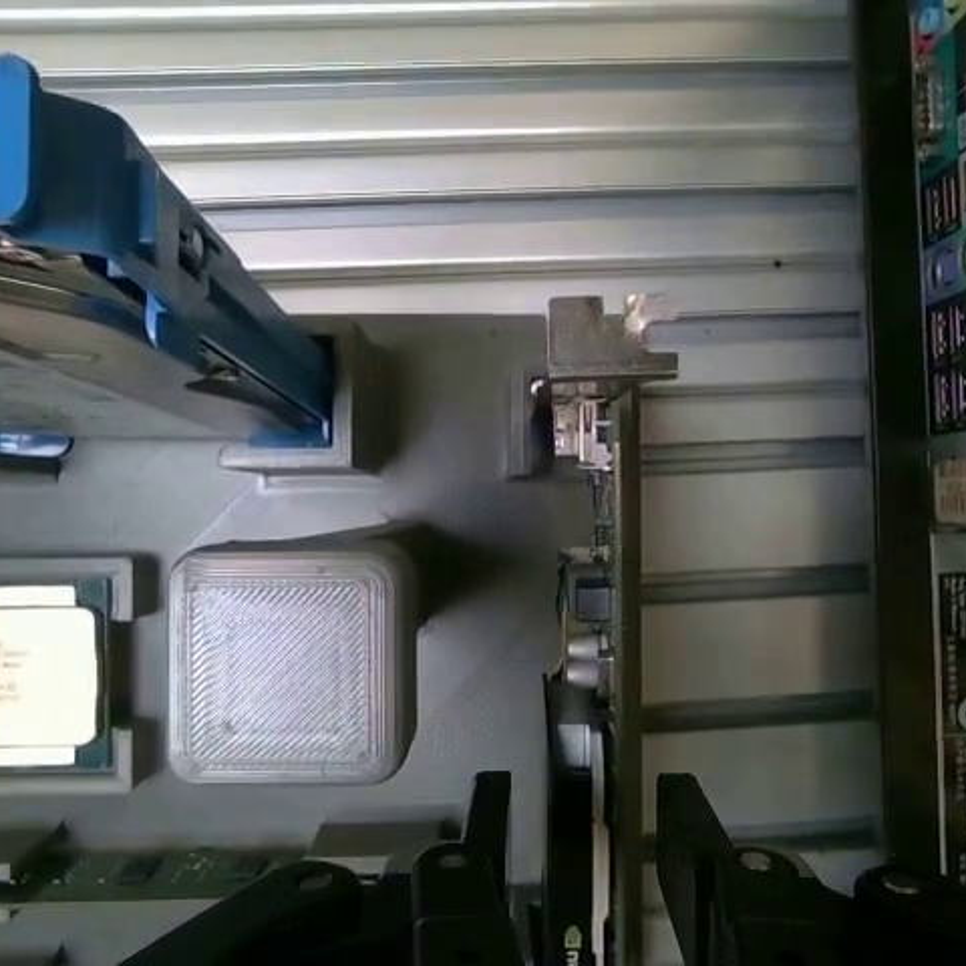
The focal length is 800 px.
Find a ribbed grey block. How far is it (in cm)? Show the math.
Pixel: (288, 665)
Opposite edges: (170, 660), (415, 660)
Size in the image = 415 − 170 = 245 px
True size ≈ 2.9 cm
Depth = focal length × true size / size in the image = 800 × 2.9 / 245 = 9.5 cm
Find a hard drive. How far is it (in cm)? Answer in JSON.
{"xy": [25, 343], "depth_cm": 11.4}
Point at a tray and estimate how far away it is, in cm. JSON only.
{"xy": [465, 683], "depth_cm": 23.5}
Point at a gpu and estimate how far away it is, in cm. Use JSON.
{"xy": [618, 602], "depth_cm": 16.1}
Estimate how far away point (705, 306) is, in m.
0.247
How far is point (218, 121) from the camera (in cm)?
24.2
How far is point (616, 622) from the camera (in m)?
0.162
